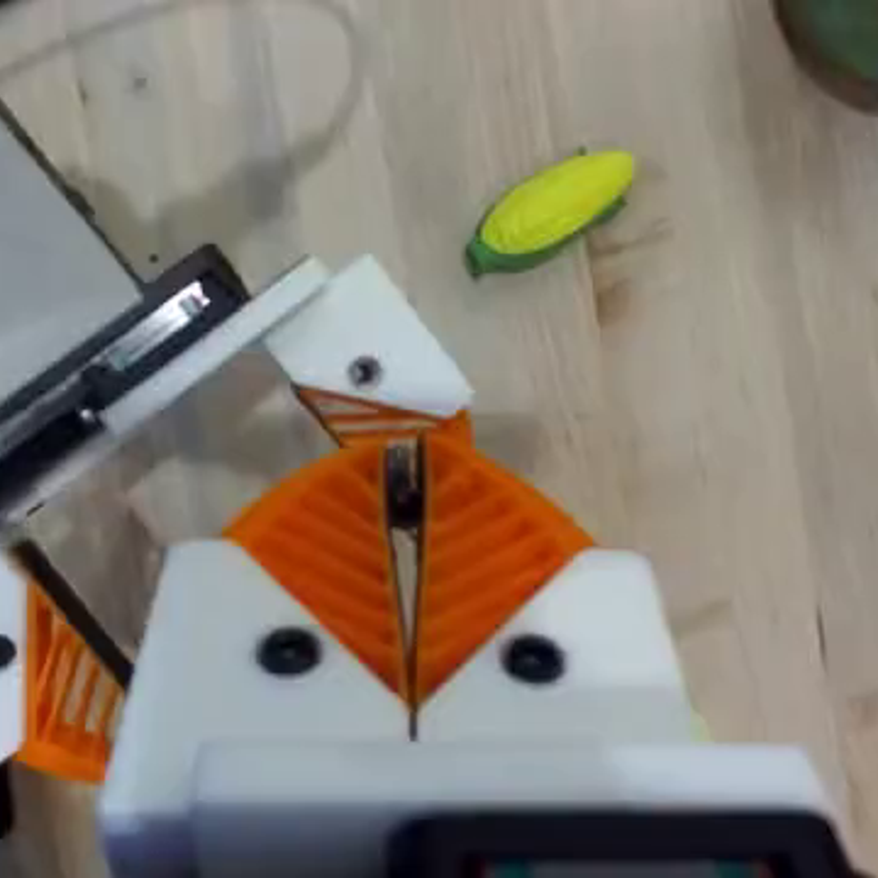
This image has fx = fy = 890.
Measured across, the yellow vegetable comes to 36 mm.
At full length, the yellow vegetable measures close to 90 mm.
